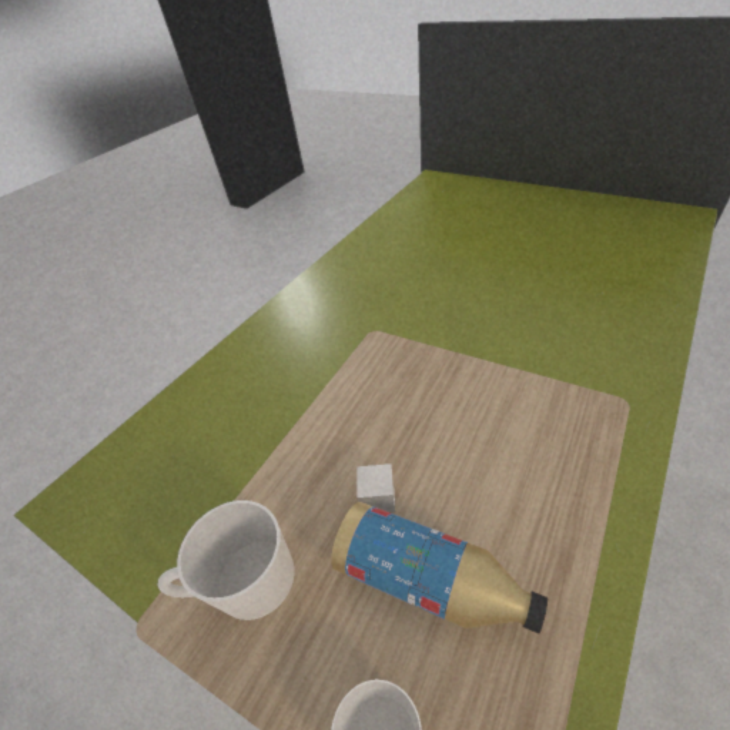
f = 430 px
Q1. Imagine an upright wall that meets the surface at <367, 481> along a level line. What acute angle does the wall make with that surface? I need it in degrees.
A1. 90 deg

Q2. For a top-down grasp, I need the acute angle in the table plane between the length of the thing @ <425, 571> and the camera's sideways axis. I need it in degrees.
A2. 26 deg

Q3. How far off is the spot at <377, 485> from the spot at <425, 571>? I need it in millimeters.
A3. 113 millimetres

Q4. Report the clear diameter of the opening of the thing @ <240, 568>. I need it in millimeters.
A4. 85 millimetres

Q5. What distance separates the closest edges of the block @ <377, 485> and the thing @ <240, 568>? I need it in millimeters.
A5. 82 millimetres

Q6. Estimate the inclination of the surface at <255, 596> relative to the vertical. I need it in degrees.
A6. 4 deg

